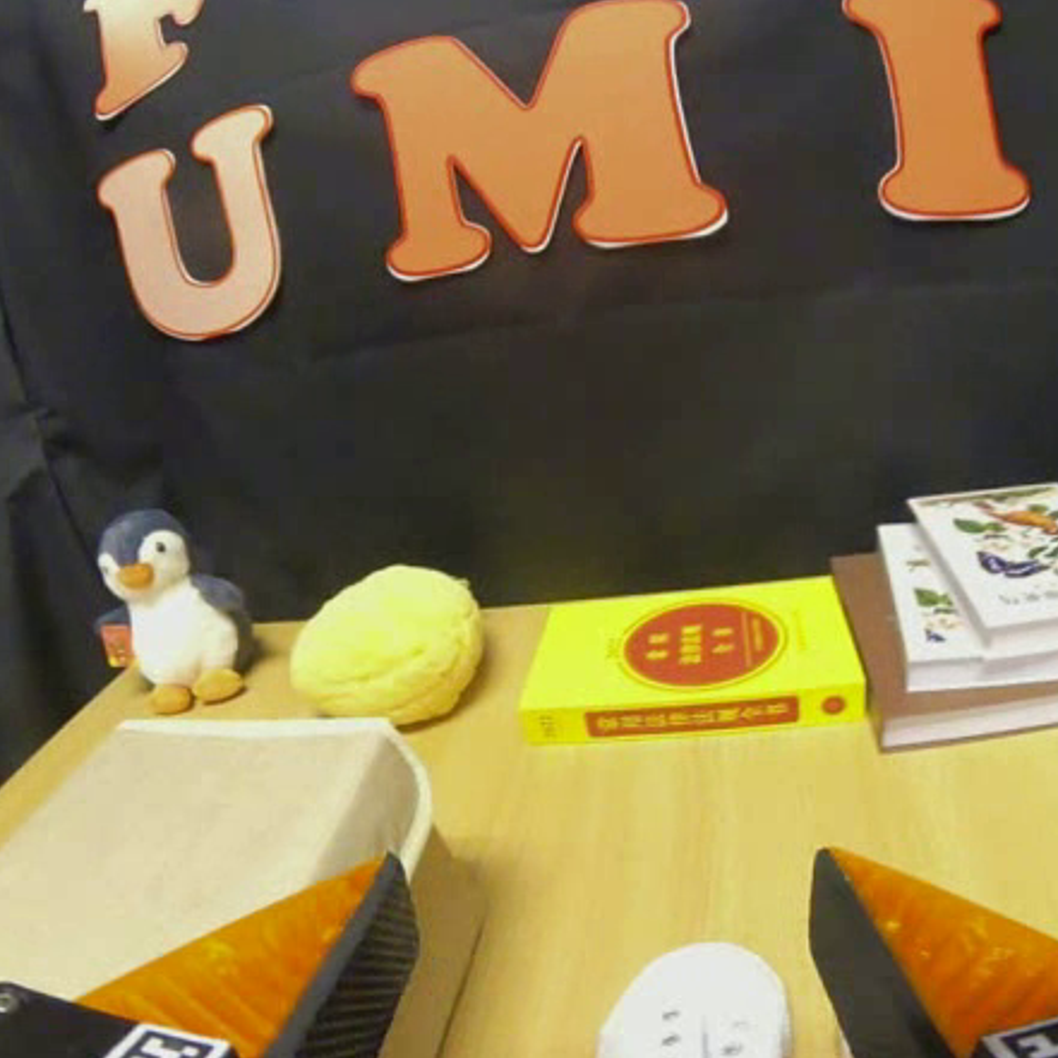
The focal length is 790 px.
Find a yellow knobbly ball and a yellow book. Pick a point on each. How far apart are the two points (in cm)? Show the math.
Yellow knobbly ball: at (387, 644), depth ≈ 60.8 cm
Yellow book: at (687, 663), depth ≈ 60.8 cm
Offset across the image ≈ 23.9 cm
Depth offset = 60.8 − 60.8 = 0.0 cm
Distance = √(offset across the image² + depth offset²) = √(23.9² + 0.0²) = 23.9 cm
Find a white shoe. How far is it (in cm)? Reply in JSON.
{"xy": [696, 1023], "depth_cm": 27.7}
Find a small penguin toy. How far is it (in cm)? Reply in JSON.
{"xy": [185, 620], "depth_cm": 71.5}
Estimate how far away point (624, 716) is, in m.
0.57
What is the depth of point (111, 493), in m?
1.01
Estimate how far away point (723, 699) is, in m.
0.56
